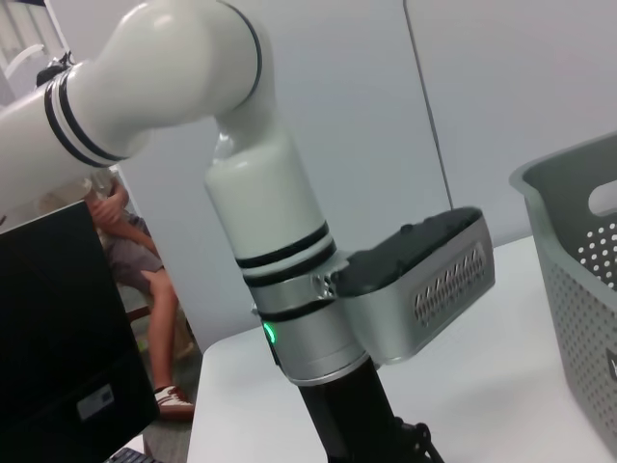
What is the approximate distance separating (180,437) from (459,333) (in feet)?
5.12

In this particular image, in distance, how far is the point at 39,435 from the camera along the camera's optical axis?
74.8 centimetres

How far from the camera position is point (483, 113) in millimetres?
736

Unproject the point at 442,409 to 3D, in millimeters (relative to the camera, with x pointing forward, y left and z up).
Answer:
(524, -114, -155)

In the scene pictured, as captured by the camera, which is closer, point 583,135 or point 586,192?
point 586,192

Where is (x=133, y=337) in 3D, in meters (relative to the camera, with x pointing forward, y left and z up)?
(0.835, 0.257, -0.145)

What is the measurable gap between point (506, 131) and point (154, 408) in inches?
25.16

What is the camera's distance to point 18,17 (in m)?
3.12

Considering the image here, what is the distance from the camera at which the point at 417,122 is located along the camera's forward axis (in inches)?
28.92

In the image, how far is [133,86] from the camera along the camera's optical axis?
317 mm

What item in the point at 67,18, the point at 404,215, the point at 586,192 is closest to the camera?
the point at 586,192

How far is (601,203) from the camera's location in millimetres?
796

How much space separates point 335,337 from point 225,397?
0.34 m

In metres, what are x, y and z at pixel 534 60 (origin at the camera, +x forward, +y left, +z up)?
(0.714, -0.267, 0.212)

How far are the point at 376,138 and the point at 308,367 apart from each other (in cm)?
42.7

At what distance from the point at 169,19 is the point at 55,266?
0.51 meters

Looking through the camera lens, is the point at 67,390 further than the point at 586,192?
Yes

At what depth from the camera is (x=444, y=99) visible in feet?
2.38

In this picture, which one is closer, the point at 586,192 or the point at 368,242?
the point at 586,192

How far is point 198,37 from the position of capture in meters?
0.31

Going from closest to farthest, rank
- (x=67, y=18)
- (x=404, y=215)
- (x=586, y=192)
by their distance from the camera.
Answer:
(x=586, y=192), (x=67, y=18), (x=404, y=215)

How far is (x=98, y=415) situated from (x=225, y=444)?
1.010 feet

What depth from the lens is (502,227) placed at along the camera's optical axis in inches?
31.26
